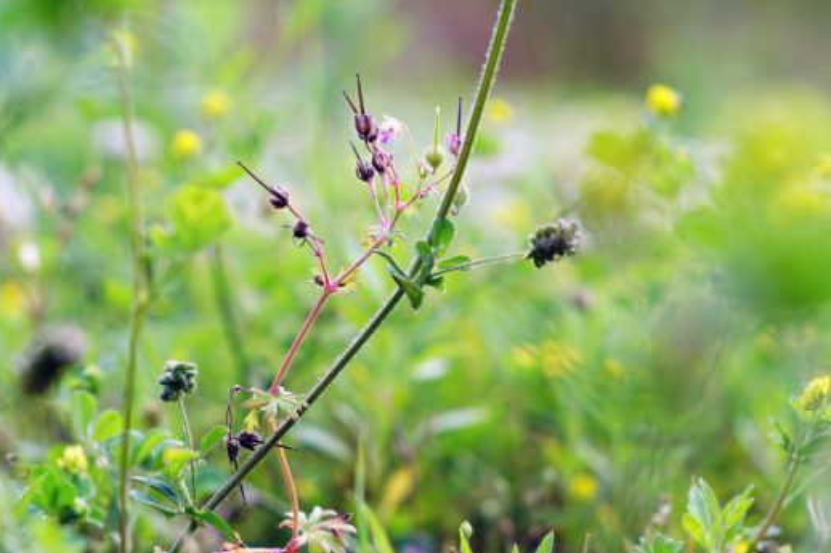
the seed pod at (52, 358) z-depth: 32.1 centimetres
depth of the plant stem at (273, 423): 32.4 centimetres
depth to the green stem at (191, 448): 33.4 centimetres
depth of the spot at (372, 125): 32.5 centimetres
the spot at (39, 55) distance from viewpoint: 30.1 centimetres
